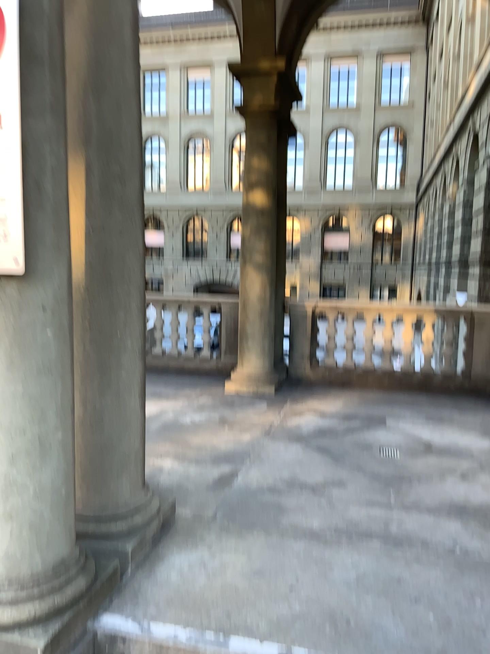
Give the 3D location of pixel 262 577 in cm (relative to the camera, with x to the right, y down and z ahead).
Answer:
(8, 114, 240)

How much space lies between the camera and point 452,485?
325 centimetres

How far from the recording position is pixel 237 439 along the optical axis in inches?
164

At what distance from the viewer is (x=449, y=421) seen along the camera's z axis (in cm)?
473

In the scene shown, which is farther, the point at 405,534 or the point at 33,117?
the point at 405,534

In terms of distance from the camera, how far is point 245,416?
16.1 feet

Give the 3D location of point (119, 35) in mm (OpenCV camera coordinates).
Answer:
(-568, -1300, 2484)

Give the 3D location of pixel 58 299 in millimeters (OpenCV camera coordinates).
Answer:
(-690, -78, 2020)

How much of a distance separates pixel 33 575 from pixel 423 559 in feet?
5.70

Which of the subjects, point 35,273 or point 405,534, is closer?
point 35,273

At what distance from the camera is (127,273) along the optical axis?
8.56 feet

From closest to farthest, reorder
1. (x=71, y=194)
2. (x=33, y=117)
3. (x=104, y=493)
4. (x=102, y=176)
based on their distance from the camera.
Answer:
(x=33, y=117), (x=71, y=194), (x=102, y=176), (x=104, y=493)

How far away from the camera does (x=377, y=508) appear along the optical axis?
3.03 metres

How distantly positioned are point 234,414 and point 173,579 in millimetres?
2589

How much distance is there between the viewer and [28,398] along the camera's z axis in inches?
77.2

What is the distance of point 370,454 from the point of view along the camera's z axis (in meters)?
3.81

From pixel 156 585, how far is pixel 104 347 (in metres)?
1.09

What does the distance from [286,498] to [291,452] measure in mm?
723

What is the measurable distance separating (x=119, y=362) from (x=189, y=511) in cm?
97

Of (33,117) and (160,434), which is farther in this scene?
(160,434)

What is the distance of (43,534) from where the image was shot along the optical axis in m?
2.04

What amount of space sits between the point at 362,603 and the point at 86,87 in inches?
99.0

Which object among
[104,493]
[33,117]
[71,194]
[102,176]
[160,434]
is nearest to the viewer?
[33,117]
